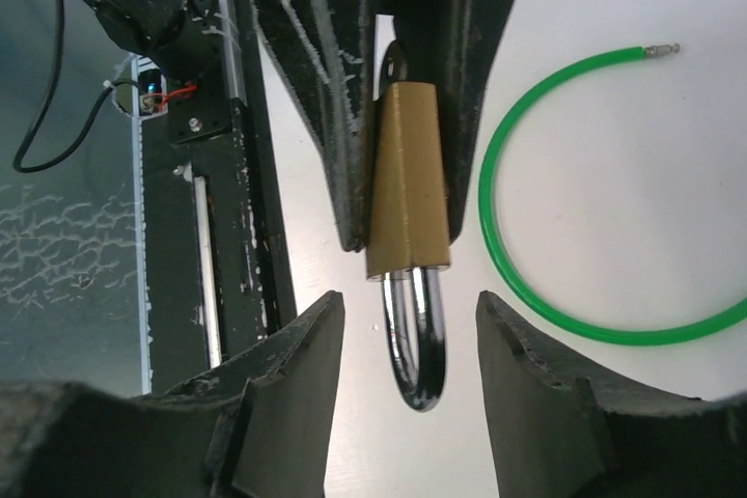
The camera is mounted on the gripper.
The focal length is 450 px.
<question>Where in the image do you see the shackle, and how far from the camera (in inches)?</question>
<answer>(416, 358), 4 inches</answer>
